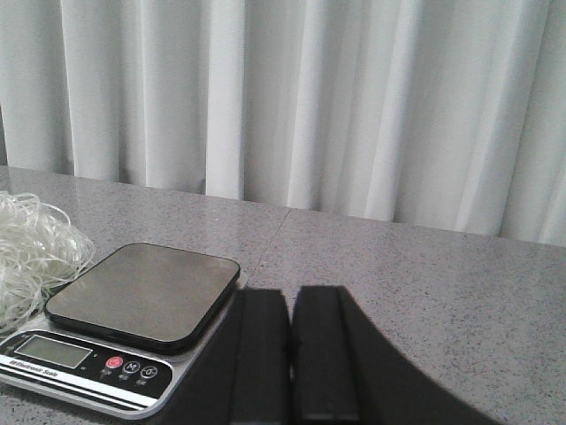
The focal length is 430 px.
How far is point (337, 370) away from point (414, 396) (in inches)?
0.62

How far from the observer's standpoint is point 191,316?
37.0 centimetres

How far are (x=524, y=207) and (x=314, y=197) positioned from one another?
325 millimetres

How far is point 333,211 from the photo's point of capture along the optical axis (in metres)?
0.76

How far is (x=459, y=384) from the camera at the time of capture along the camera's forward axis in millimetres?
370

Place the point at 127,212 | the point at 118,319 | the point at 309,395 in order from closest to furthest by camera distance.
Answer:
the point at 309,395 → the point at 118,319 → the point at 127,212

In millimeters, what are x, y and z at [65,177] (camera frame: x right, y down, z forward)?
(-383, -44, 783)

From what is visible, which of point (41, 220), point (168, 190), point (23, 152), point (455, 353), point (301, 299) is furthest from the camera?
point (23, 152)

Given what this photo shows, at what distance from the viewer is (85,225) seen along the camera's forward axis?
60.7cm

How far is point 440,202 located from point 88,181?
1.973 feet

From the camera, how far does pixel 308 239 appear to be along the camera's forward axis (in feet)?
2.03

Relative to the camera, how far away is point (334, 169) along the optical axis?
2.399 feet

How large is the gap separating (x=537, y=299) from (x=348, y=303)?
0.51 metres

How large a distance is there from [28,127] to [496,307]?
0.80 metres

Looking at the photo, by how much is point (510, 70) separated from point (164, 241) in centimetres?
52.2

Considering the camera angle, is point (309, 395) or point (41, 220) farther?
point (41, 220)

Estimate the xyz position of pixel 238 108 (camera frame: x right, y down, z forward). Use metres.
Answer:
(-0.067, -0.149, 0.692)

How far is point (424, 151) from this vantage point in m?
0.69

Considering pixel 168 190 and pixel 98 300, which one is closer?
pixel 98 300

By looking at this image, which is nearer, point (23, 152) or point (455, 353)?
point (455, 353)

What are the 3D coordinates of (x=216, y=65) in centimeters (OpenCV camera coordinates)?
(-10.1, -21.5, 68.9)

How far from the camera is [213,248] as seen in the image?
570mm

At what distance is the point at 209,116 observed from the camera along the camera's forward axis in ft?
2.38
